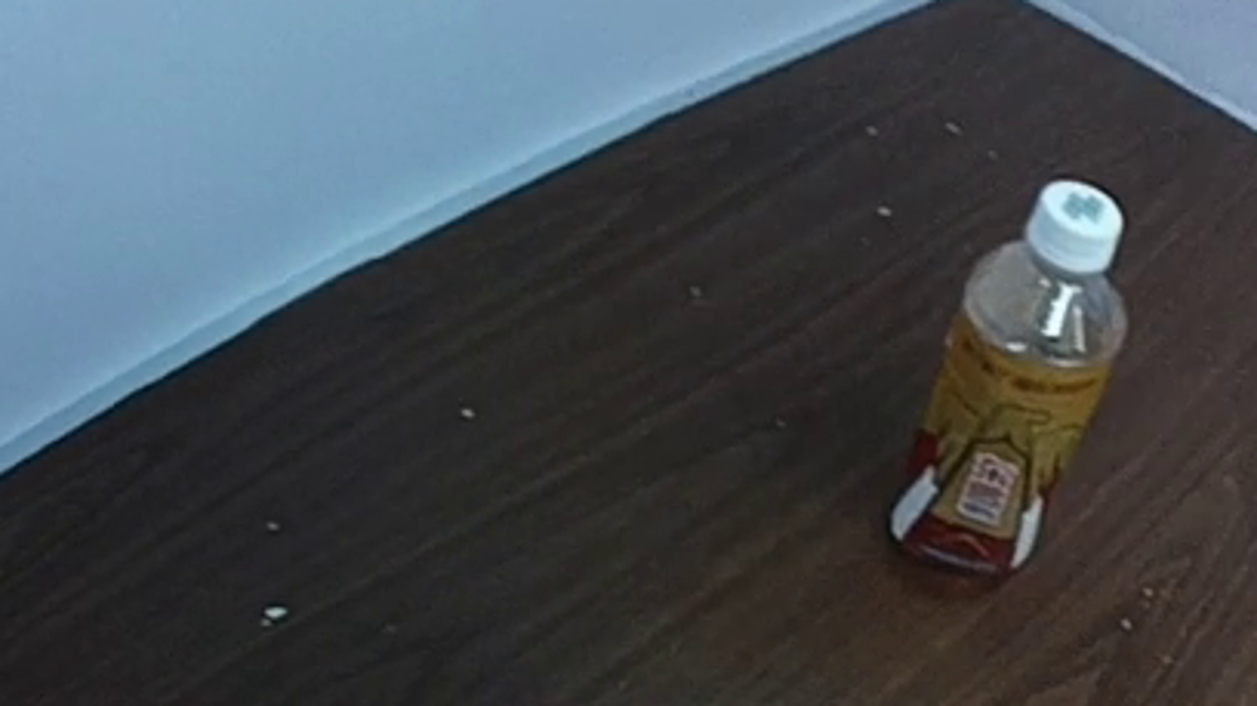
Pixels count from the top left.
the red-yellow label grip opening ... 6 centimetres
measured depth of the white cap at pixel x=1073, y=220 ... 32 centimetres
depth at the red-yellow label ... 37 centimetres
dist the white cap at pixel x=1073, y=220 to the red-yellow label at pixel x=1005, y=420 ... 8 centimetres
